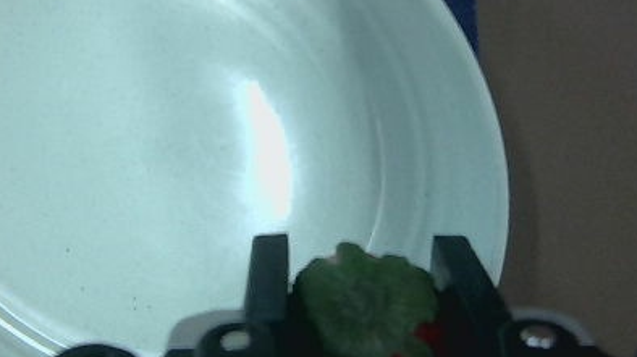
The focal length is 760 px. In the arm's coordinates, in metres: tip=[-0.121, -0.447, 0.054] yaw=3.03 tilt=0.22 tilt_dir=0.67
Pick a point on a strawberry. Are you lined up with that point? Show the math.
Strawberry: at (366, 355)
Going straight down, the gripper lands at: (365, 283)
Gap right in the picture: about 0.004 m
Gap up in the picture: about 0.003 m
Picture right, in the arm's axes = (cos(yaw), sin(yaw)) = (cos(3.03), sin(3.03)) = (-0.994, 0.111)
Picture up, in the arm's axes = (-sin(yaw), cos(yaw)) = (-0.111, -0.994)
Move = gap right * picture right + gap up * picture up = 0.004 * (-0.994, 0.111) + 0.003 * (-0.111, -0.994) = (-0.004, -0.003) m
Goal = tip + move = (-0.121, -0.447) + (-0.004, -0.003) = (-0.125, -0.450) m
Length of the move = sqrt((-0.004)^2 + (-0.003)^2) = 0.005 m
Lined up (within 0.02 m)? 0.005 < 0.02, so yes
